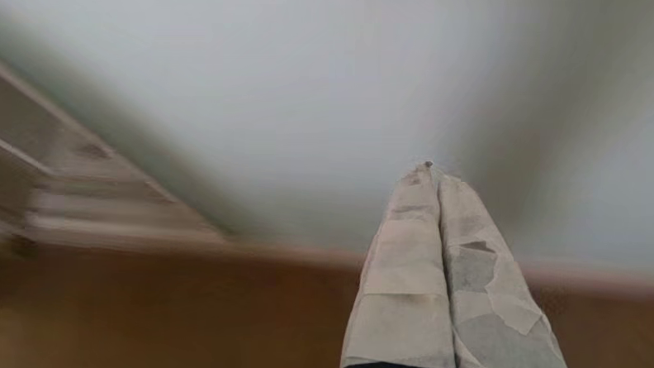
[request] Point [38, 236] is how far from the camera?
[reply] approx. 98.4 cm
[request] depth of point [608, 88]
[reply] approx. 37.0 cm
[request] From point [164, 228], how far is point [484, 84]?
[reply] approx. 65.6 cm
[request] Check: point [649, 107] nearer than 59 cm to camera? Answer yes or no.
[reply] yes
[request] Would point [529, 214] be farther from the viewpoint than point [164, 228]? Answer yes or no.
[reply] no
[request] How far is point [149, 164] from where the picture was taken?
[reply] approx. 63.6 cm
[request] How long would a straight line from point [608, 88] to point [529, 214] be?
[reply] approx. 24.9 cm
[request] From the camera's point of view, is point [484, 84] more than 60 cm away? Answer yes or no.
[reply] no
